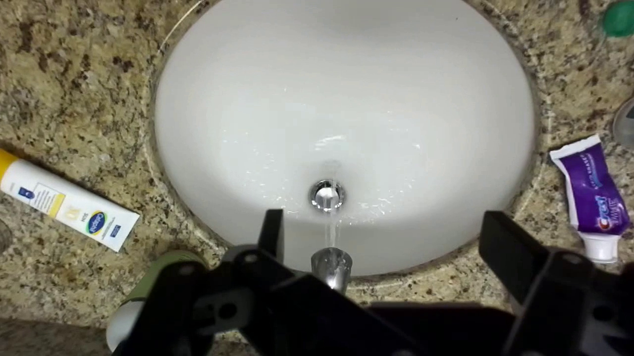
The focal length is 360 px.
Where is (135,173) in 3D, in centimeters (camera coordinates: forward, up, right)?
(40.2, 0.7, -20.0)

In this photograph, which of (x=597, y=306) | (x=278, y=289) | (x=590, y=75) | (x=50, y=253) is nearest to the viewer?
(x=278, y=289)

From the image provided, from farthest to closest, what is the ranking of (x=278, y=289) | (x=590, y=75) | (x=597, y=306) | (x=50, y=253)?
(x=50, y=253), (x=590, y=75), (x=597, y=306), (x=278, y=289)

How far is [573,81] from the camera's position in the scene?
1.165ft

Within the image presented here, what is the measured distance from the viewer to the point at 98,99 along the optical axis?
37.8cm

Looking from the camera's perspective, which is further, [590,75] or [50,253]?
[50,253]

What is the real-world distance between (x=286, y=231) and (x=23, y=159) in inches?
11.48

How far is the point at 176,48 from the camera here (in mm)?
367

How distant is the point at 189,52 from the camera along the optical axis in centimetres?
36.8

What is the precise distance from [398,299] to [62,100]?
436 mm

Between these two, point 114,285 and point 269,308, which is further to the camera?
point 114,285

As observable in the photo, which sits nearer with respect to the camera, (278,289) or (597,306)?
(278,289)

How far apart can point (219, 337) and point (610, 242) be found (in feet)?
1.505

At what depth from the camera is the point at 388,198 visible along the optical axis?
41.5 centimetres

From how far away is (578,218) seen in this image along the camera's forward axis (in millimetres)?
384

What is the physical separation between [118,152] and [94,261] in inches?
5.70

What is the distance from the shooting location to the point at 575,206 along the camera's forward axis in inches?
15.04

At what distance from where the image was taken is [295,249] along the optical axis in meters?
0.440

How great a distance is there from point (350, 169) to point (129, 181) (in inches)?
9.75

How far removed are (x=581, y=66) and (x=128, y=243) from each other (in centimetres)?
51.8

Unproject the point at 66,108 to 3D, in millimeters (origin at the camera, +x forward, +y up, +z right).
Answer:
(382, 75, -263)

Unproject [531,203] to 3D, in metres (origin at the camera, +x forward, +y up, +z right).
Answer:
(0.399, -0.027, 0.236)

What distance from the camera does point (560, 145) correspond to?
1.232 feet
